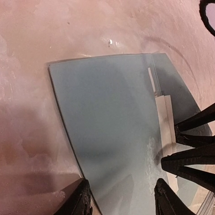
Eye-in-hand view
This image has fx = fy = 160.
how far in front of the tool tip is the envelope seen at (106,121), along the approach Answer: 0.034 meters
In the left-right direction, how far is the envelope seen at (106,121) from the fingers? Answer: 0.011 meters left
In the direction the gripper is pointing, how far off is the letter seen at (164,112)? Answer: 0.083 meters
